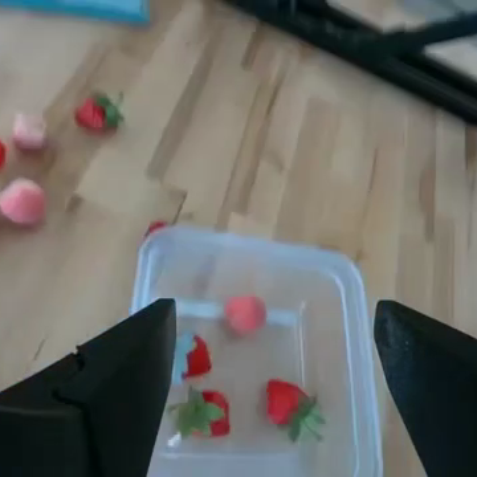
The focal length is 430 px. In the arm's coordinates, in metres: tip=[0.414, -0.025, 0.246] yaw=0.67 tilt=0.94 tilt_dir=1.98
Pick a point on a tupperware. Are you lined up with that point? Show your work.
Tupperware: pixel (342, 286)
Spot straight below the gripper: (141, 433)
Gap right in the picture ≈ 0.134 m
Gap up in the picture ≈ 0.104 m
Picture right, in the arm's axes = (cos(yaw), sin(yaw)) = (cos(0.67), sin(0.67)) = (0.784, 0.621)
Picture up, in the arm's axes = (-sin(yaw), cos(yaw)) = (-0.621, 0.784)
Move = gap right × picture right + gap up × picture up = 0.134 × (0.784, 0.621) + 0.104 × (-0.621, 0.784) = (0.040, 0.165) m
New position = tip + move = (0.414, -0.025) + (0.040, 0.165) = (0.454, 0.140) m
Distance to move = √(0.040² + 0.165²) = 0.170 m
Lined up (within 0.02 m)? 0.170 ≥ 0.02, so no
